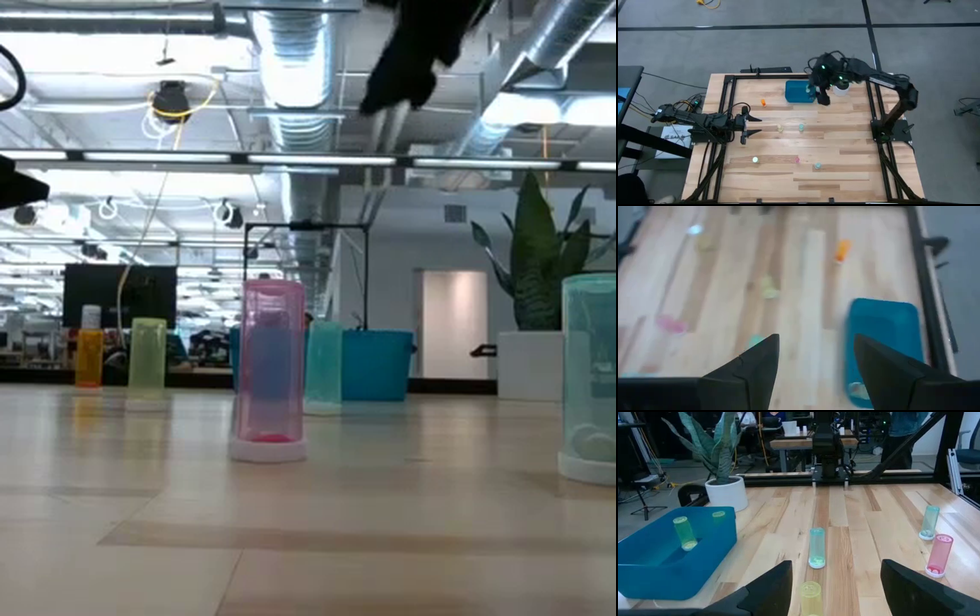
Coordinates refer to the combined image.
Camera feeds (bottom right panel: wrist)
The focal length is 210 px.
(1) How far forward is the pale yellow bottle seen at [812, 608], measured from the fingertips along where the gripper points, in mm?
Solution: About 89 mm
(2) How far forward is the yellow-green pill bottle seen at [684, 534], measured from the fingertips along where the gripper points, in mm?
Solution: About 266 mm
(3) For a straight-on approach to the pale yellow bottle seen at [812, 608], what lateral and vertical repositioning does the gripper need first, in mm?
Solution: 18 mm left, 98 mm down
